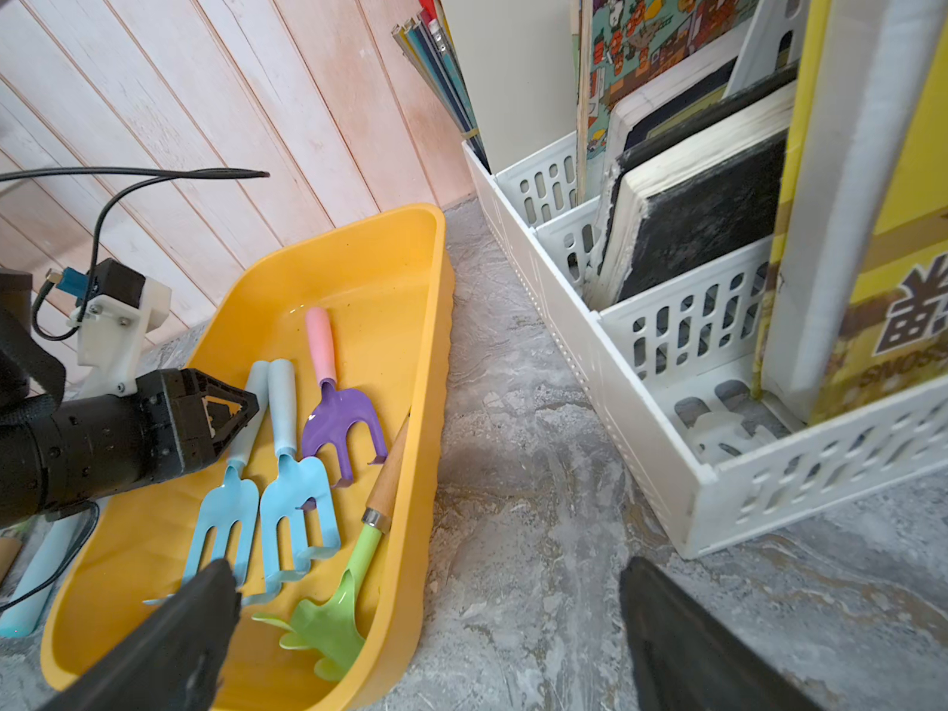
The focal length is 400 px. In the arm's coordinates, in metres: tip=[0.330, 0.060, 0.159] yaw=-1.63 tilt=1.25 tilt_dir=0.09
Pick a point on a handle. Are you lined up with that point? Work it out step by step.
Handle: pixel (321, 342)
Spot straight below the gripper: (561, 673)
Offset right in the picture ≈ -0.172 m
Offset up in the picture ≈ 0.243 m
Picture right, in the arm's axes = (cos(yaw), sin(yaw)) = (cos(-1.63), sin(-1.63)) = (-0.059, -0.998)
Picture up, in the arm's axes = (-sin(yaw), cos(yaw)) = (0.998, -0.059)
Move = offset right × picture right + offset up × picture up = -0.172 × (-0.059, -0.998) + 0.243 × (0.998, -0.059) = (0.253, 0.157) m
Goal = tip + move = (0.330, 0.060) + (0.253, 0.157) = (0.583, 0.217) m
Length of the move = √(0.253² + 0.157²) = 0.298 m
Lined up (within 0.02 m)? 0.298 ≥ 0.02, so no
